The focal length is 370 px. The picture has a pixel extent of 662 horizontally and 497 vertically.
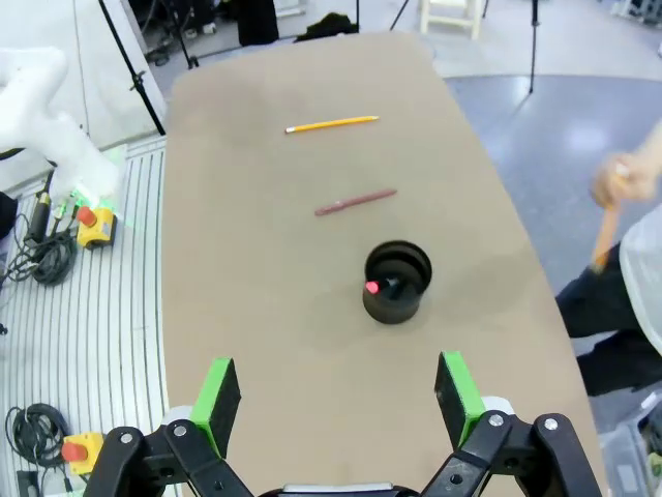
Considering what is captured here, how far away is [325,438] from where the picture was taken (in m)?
0.456

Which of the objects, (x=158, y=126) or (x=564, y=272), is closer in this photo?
(x=158, y=126)

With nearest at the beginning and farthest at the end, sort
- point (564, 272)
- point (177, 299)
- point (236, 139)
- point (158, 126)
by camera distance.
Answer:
point (177, 299) → point (236, 139) → point (158, 126) → point (564, 272)

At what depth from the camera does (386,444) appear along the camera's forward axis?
44.7cm

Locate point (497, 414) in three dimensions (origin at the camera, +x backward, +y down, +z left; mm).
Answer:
(-96, 46, -48)

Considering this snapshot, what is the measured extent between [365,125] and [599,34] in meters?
3.569

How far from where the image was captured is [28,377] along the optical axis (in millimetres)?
638

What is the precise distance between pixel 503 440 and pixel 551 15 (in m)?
3.924

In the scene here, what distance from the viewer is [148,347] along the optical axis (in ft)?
2.173

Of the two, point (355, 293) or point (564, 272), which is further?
point (564, 272)

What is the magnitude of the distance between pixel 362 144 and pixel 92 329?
0.673 meters

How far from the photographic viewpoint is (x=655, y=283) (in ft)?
1.683

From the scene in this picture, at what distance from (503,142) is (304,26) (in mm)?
1745

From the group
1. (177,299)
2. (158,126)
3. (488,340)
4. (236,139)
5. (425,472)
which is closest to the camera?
(425,472)

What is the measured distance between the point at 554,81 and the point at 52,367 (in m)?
3.018

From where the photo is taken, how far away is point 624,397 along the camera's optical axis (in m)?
1.219

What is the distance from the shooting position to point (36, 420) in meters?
0.560

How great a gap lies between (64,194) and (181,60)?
83.07 inches

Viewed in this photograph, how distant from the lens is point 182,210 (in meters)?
0.631

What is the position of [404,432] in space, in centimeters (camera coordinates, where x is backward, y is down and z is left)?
(-45.3, 22.9, -9.7)

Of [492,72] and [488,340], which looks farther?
[492,72]

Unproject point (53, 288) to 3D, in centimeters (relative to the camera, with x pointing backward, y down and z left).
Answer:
(-73.6, 7.4, 67.3)

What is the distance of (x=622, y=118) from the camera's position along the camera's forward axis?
76.43 inches
